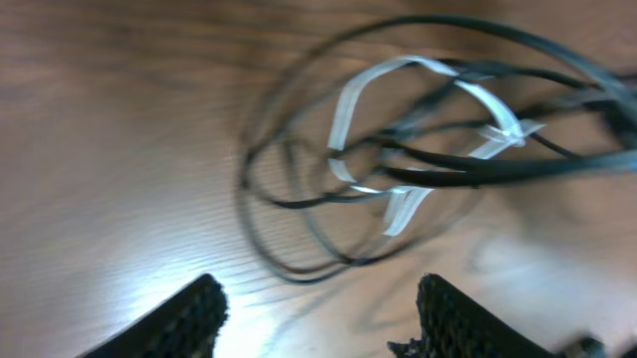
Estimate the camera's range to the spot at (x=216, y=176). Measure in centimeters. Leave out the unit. 23.5
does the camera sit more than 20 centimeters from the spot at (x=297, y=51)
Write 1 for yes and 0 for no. 1
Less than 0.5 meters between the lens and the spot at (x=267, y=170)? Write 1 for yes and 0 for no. 1
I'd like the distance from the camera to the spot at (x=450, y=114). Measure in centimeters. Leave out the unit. 32.5
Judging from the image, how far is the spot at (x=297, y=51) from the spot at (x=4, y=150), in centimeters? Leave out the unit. 19.7
